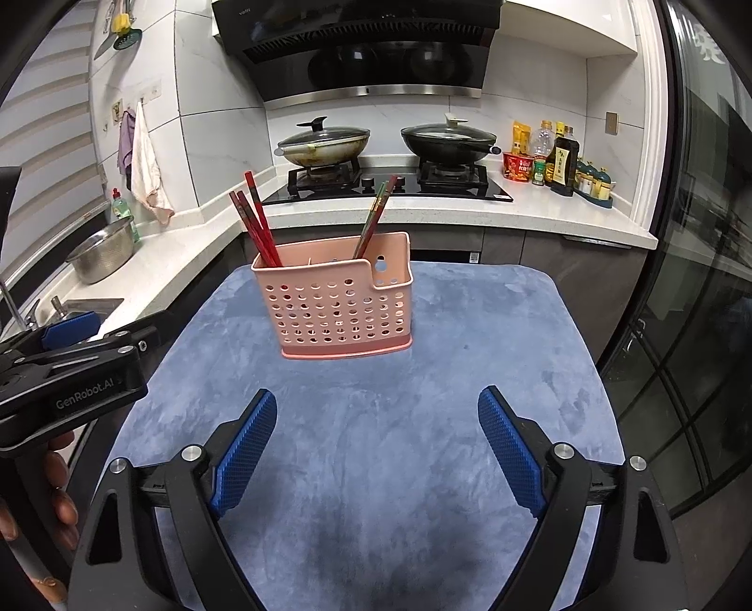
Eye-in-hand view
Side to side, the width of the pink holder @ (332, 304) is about 17.8 cm.
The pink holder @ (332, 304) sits 34.2 cm from the camera.
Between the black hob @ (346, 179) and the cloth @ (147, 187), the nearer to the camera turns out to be the cloth.
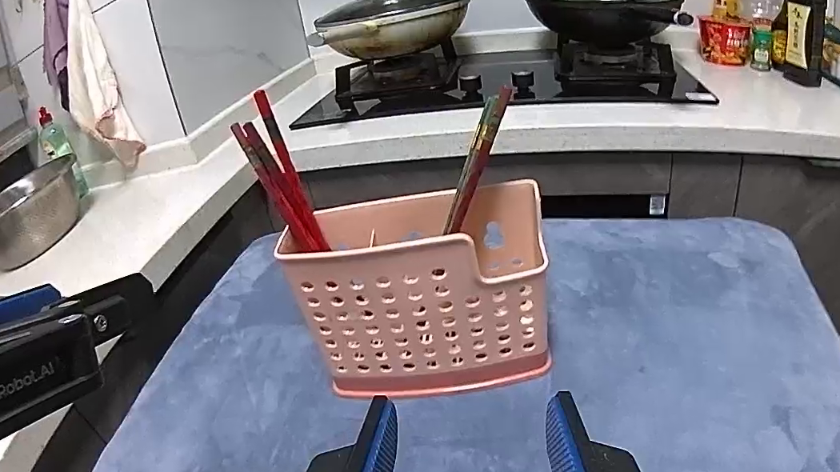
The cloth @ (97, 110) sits 64.7 cm from the camera.
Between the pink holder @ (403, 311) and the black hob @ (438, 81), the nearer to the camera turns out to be the pink holder.
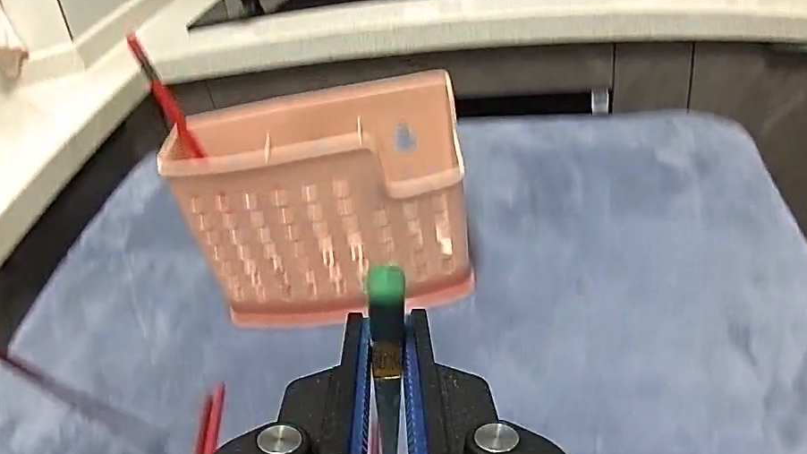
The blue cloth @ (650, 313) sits 35.0 cm from the camera.
